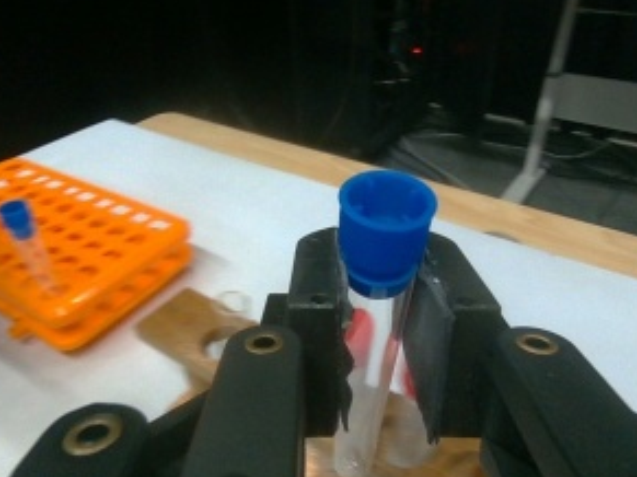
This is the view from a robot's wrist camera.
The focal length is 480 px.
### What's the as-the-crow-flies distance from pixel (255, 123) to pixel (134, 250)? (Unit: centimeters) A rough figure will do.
155cm.

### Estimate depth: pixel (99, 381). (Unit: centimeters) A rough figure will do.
31cm.

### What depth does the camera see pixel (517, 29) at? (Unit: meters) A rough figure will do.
1.91m.

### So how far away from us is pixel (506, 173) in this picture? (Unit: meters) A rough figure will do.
1.79m.

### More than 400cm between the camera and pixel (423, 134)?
Nope.

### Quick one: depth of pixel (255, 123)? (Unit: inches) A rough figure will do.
72in.

